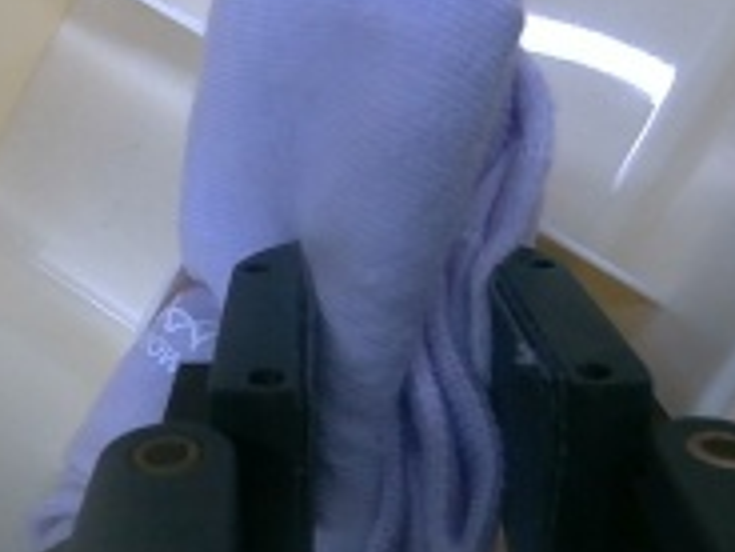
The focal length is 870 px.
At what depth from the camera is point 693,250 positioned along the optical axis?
0.12 metres

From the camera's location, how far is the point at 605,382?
0.07 m

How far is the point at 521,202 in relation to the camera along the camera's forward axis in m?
0.10

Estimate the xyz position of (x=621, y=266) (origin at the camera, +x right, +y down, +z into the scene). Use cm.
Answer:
(4.3, -0.2, 15.0)

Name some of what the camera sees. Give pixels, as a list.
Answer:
- folded lilac cloth (377, 126)

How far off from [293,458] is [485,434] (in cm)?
2.6

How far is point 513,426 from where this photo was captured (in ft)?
0.29

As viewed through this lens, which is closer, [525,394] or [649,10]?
[525,394]

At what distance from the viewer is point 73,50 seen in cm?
16.5

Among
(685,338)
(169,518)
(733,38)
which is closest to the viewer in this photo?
(169,518)

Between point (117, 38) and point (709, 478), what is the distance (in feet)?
0.45

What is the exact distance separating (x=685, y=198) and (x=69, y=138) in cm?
11.3

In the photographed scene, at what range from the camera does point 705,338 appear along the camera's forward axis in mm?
78

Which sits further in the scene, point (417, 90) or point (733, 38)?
point (733, 38)

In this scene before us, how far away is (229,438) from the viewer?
0.239ft

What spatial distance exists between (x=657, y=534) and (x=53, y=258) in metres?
0.13

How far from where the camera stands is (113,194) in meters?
0.17

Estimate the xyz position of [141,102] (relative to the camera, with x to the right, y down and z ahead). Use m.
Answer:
(-0.044, -0.033, 0.165)
